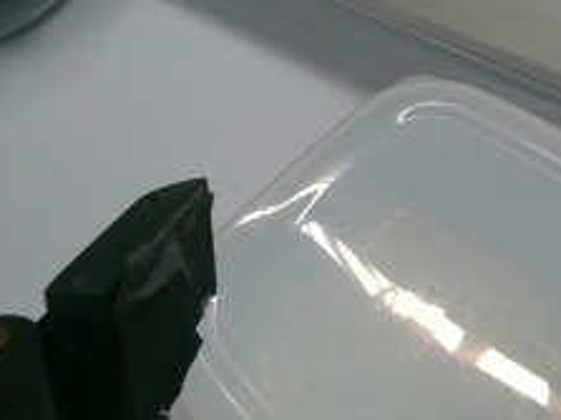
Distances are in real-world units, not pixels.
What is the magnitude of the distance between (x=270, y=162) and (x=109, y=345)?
19.0cm

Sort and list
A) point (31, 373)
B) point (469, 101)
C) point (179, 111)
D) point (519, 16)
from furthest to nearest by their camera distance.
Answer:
point (179, 111), point (519, 16), point (469, 101), point (31, 373)

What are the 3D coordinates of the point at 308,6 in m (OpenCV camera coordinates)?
(0.016, -0.114, 0.302)

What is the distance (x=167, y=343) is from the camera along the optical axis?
8.1 centimetres

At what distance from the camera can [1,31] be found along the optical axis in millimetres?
347

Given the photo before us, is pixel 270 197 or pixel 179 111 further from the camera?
pixel 179 111

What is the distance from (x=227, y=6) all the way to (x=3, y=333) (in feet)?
0.920

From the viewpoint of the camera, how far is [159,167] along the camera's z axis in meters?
0.268

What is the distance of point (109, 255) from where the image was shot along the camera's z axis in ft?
0.248

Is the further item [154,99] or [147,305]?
[154,99]

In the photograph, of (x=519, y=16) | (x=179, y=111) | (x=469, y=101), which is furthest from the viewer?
(x=179, y=111)

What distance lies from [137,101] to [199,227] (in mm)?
218

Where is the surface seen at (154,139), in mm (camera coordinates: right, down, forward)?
(-60, -35, 278)

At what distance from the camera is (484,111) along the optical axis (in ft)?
0.526

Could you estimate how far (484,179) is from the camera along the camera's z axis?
0.552 ft

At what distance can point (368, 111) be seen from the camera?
0.560 feet

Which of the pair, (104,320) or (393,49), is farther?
(393,49)

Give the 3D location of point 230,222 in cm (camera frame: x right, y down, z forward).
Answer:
(-1.4, 0.4, 16.6)

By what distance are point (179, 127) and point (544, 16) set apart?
0.603 ft

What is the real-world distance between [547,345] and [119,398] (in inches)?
6.10

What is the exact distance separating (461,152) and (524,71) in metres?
0.099

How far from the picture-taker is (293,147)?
0.257 m

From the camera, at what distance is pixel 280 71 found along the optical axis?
0.923ft
